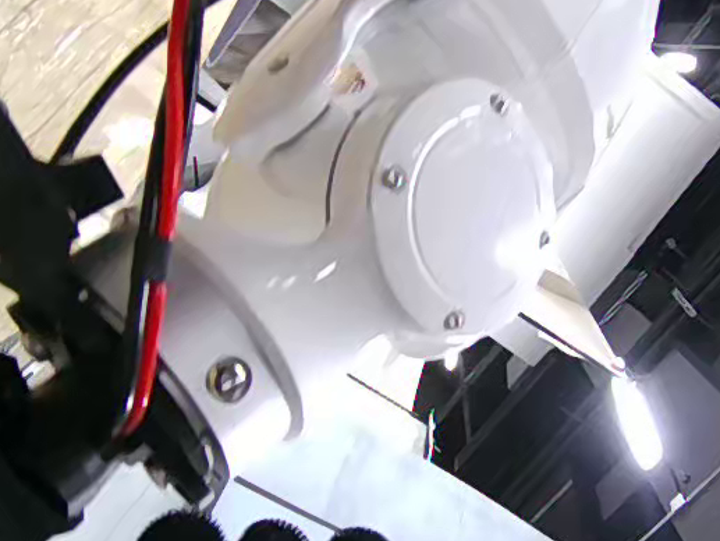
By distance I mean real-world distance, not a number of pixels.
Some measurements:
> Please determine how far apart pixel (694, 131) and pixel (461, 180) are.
around 555.7cm
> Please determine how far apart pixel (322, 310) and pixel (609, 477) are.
around 440.9cm
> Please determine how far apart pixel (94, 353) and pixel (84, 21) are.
around 48.8cm
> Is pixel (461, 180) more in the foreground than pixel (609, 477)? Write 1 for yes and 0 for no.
1
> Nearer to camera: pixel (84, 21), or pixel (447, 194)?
pixel (447, 194)
